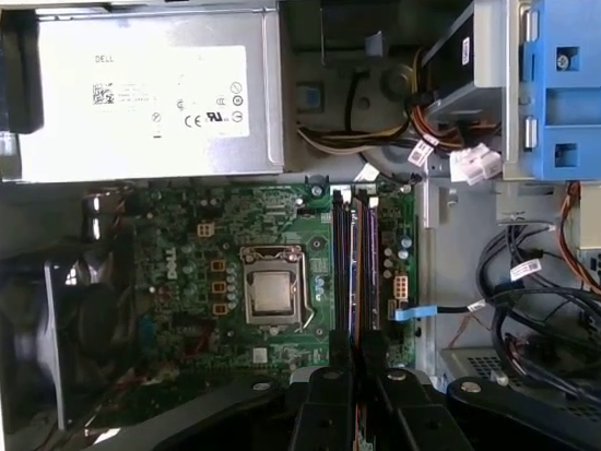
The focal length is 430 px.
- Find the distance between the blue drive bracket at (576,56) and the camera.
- 19 centimeters, roughly.
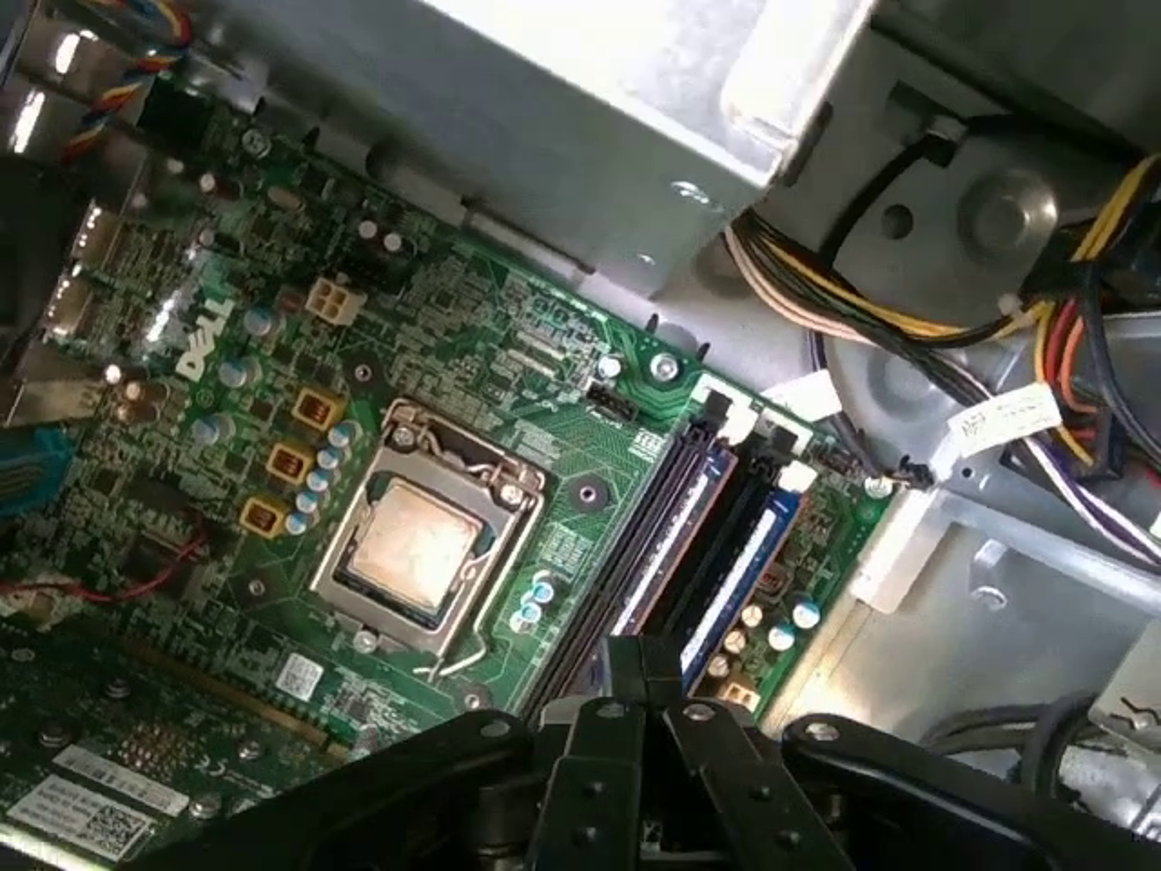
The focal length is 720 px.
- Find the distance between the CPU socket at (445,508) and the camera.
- 21 centimeters, roughly.
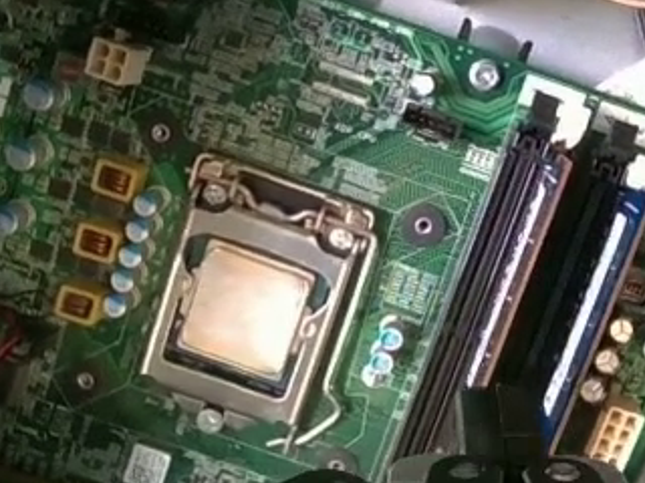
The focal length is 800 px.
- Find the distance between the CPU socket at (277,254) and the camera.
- 21 centimeters, roughly.
